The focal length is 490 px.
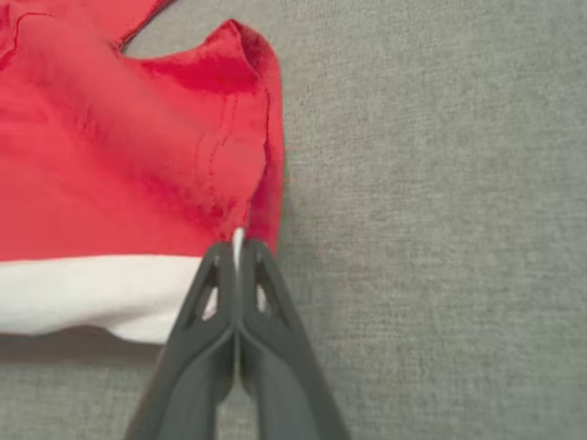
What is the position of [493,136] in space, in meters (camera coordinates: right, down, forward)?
(0.057, -0.024, 0.152)

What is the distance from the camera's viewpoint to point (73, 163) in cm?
18.1

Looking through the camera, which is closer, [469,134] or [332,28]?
[469,134]

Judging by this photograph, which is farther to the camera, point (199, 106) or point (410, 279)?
point (199, 106)

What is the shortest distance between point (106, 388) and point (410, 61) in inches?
5.84

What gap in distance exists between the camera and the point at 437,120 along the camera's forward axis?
0.16m

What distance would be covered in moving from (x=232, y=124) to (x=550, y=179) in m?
0.10

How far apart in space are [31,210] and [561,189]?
0.549 ft

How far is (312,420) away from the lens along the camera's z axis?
0.07 meters

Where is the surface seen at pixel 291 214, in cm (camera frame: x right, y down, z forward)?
(-0.1, -0.2, 15.6)

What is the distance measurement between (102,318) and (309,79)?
115mm

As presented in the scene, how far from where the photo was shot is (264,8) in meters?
0.23

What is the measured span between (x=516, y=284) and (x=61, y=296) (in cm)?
12.3

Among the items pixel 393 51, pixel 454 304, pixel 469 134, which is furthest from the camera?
pixel 393 51

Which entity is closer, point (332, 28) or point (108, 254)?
point (108, 254)

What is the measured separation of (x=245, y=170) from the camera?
14.1cm

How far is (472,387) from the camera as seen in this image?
4.63 inches

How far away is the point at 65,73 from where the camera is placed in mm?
190

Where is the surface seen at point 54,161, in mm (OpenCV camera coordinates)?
(-95, -23, 183)

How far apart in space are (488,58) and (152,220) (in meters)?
0.12

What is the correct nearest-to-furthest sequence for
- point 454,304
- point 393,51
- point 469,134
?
point 454,304 < point 469,134 < point 393,51

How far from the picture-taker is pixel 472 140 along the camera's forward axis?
0.15 meters

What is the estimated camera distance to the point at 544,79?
0.520 ft
